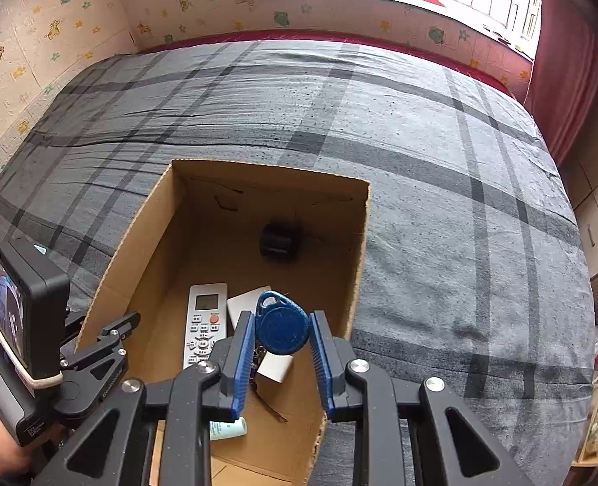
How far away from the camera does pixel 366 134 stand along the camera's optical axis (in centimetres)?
41.5

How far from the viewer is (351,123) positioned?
431mm

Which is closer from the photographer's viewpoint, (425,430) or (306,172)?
(425,430)

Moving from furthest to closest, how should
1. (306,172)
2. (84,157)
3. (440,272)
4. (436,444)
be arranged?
(84,157), (440,272), (306,172), (436,444)

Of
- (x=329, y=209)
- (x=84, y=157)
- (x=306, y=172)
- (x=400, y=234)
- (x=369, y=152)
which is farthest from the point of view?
(x=84, y=157)

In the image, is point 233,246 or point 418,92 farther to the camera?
point 418,92

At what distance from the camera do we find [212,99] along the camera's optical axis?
0.51m

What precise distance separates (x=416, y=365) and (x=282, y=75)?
653 mm

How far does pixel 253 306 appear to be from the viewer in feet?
0.82

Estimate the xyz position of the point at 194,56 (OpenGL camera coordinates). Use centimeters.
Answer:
(-34.7, 65.9, -65.2)

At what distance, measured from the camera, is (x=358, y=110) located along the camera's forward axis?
1.488 feet

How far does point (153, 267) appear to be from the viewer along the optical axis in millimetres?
251

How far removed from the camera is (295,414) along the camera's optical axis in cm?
21.7

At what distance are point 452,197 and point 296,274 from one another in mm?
276

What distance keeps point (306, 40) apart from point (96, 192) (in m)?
0.77

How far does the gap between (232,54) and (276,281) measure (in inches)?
29.50

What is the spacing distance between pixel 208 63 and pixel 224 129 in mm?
401

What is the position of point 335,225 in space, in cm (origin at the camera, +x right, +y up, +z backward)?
(4.1, 1.9, -28.1)

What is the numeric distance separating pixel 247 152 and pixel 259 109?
0.457ft

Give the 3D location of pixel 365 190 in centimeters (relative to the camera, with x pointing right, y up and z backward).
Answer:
(6.2, 4.9, -22.5)

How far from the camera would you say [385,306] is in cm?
27.2

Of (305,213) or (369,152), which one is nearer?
(305,213)

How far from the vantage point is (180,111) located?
49.8 centimetres
